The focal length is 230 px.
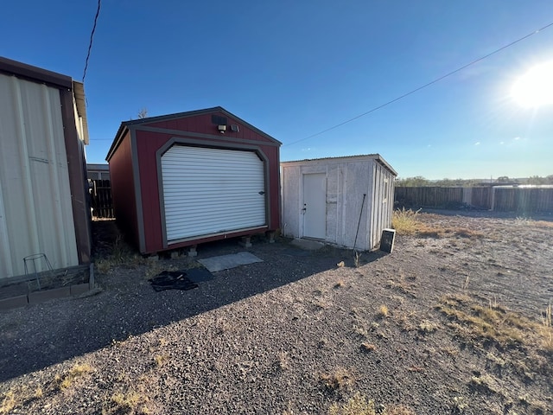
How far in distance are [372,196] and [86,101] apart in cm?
861

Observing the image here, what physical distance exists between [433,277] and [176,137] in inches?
241

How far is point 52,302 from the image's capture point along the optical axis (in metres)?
3.23

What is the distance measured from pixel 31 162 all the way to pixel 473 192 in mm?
21892

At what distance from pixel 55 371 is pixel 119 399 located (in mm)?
869

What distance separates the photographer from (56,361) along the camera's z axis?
2.19 m

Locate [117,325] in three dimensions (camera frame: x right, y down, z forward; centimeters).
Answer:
(-194, 144, 279)

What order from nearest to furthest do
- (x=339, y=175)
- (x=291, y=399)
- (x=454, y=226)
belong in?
(x=291, y=399)
(x=339, y=175)
(x=454, y=226)

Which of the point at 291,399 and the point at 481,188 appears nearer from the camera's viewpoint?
the point at 291,399

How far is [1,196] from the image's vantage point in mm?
3471

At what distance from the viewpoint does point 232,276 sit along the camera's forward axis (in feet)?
14.7

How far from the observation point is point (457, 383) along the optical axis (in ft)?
6.64

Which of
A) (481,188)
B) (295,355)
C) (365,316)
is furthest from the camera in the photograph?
(481,188)

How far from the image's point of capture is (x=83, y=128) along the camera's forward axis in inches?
317

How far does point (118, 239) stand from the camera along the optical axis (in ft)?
20.2

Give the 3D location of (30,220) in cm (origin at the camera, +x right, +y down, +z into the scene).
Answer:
(-396, 20, 367)

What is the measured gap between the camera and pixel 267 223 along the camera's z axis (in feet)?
22.7

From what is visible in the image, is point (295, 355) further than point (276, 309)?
No

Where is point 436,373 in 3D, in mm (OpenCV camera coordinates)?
(1500, 1556, 2135)

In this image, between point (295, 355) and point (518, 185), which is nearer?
point (295, 355)

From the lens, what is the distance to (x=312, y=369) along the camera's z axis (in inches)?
85.3

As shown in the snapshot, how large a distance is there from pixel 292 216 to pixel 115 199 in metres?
7.21

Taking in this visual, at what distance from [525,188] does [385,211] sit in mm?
14152
